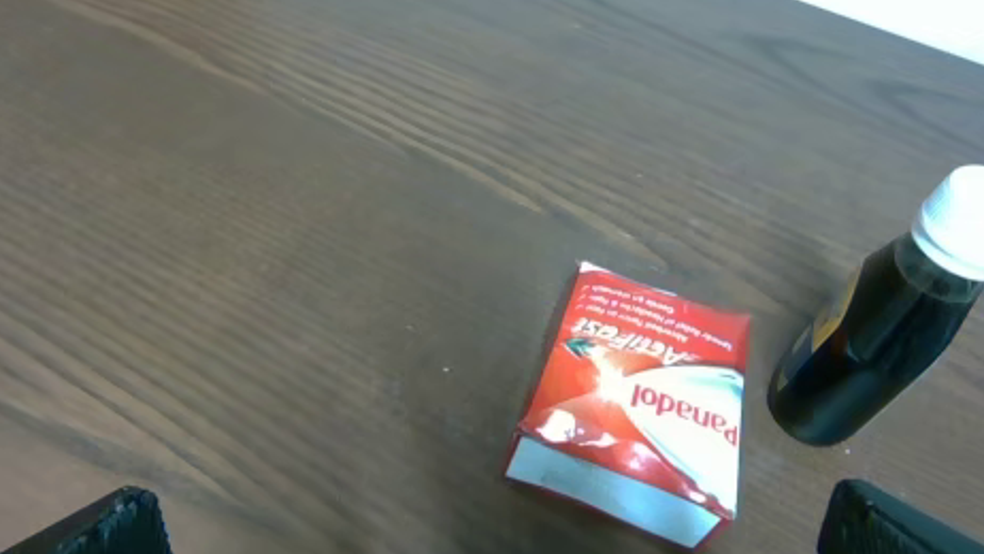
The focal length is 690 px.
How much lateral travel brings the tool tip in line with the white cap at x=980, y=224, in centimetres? 14.5 cm to the right
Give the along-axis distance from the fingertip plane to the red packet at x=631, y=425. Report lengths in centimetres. 10.7 cm
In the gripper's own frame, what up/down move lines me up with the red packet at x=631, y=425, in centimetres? 6.8 cm down
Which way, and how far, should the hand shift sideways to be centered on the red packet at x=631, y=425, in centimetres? 5.0 cm to the right
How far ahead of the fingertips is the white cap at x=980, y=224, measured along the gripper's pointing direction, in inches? 4.4 in
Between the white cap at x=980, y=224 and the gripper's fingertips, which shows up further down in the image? the gripper's fingertips
